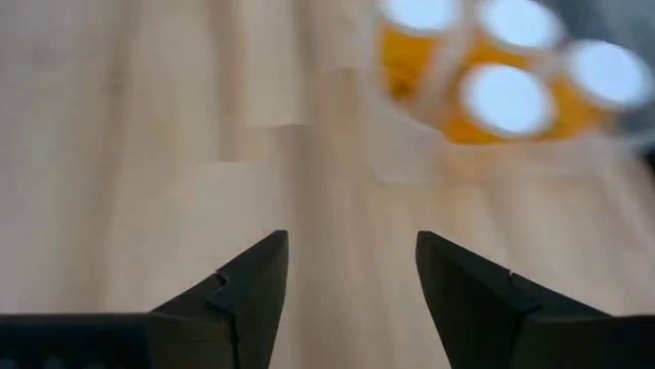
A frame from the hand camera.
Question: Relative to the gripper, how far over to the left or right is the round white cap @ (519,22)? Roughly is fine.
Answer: 11 centimeters to the right, approximately.

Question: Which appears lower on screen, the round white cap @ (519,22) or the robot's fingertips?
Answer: The robot's fingertips are lower in the photo.

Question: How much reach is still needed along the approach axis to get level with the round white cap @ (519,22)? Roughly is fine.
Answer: 13 centimeters from the fingertips.

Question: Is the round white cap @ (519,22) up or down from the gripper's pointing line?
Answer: You'd move up.

